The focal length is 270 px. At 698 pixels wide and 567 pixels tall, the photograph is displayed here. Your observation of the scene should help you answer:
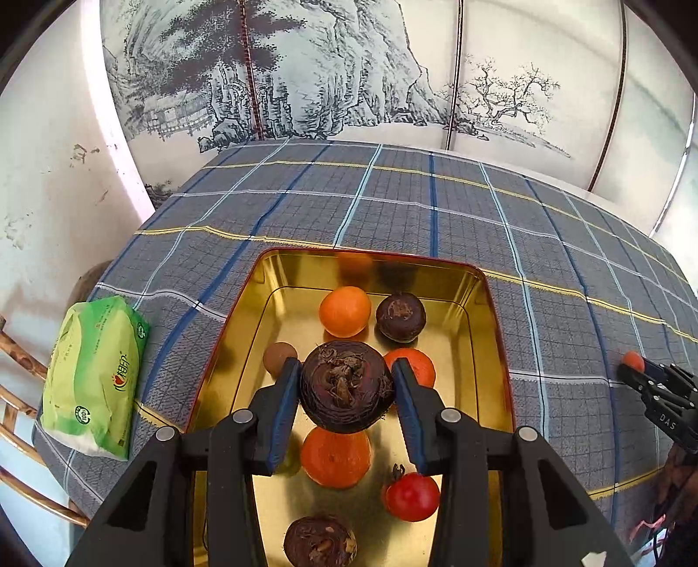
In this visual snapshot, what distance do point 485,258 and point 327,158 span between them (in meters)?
0.333

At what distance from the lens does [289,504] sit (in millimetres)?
130

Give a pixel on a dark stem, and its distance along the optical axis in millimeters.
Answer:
(398, 472), 133 millimeters

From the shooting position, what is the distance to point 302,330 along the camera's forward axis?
0.708 ft

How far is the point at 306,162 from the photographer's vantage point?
17.10 inches

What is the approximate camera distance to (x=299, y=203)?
340 mm

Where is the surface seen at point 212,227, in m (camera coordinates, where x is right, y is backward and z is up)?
(-0.173, -0.307, 0.088)

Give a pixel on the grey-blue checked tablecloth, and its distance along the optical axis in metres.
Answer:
[392,204], 0.335 metres

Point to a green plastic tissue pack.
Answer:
[94, 375]

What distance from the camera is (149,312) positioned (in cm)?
21.9

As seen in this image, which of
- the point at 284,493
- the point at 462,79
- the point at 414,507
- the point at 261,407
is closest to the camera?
the point at 261,407

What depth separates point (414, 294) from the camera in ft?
0.740

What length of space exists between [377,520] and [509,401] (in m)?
0.109

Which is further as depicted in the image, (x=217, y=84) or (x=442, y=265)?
(x=217, y=84)

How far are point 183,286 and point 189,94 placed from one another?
2.088 ft

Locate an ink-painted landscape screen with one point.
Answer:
(305, 65)

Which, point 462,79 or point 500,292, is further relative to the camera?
point 462,79

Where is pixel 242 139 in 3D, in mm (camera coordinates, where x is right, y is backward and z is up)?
(-287, -604, 429)

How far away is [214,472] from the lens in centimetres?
4.9

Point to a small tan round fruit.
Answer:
[279, 357]

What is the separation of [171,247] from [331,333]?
0.250 m

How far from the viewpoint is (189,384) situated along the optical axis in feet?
0.564
